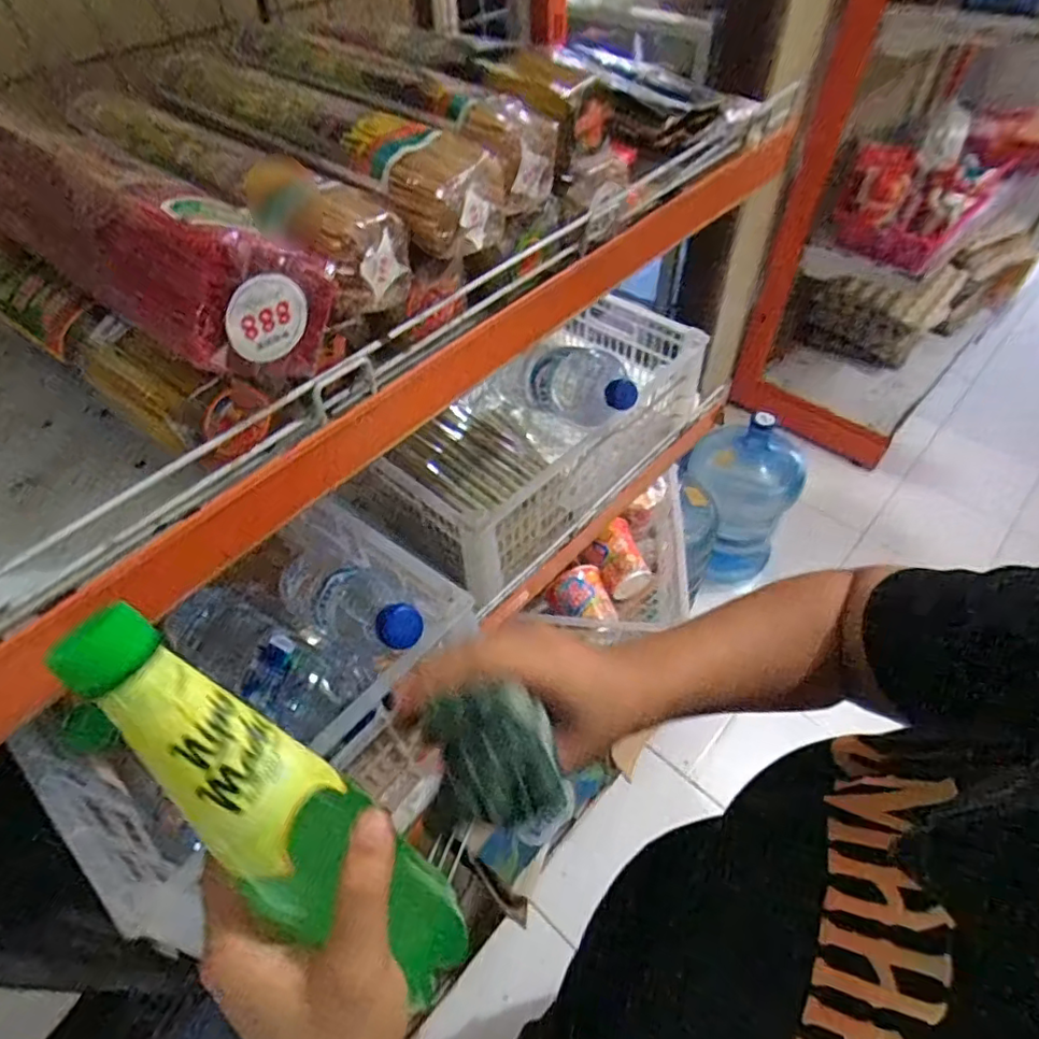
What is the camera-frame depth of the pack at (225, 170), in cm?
37.4
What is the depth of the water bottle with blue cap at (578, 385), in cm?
70.6
